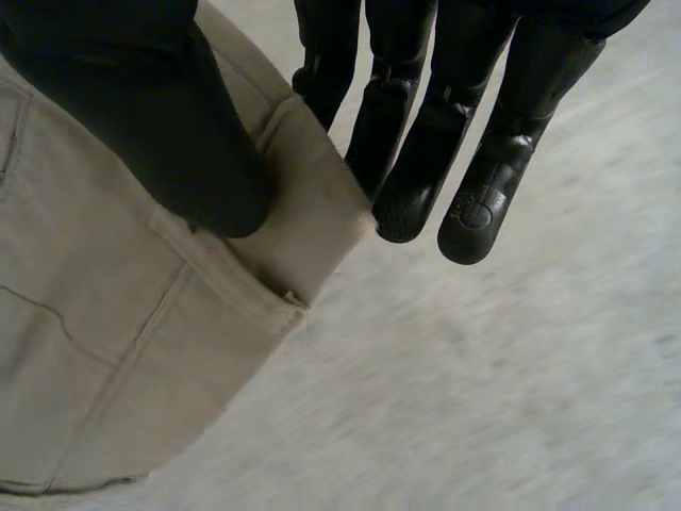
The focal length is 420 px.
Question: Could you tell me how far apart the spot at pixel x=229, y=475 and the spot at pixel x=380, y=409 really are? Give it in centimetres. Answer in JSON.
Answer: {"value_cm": 20.0}

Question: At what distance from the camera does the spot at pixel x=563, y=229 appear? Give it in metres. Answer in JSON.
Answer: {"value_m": 0.661}

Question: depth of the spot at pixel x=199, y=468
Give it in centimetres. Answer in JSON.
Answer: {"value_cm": 49.0}

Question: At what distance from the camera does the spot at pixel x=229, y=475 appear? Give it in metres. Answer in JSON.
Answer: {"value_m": 0.493}

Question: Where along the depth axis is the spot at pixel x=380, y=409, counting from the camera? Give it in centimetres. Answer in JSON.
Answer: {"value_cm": 54.4}

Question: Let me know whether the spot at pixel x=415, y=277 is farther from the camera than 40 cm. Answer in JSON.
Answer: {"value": true}

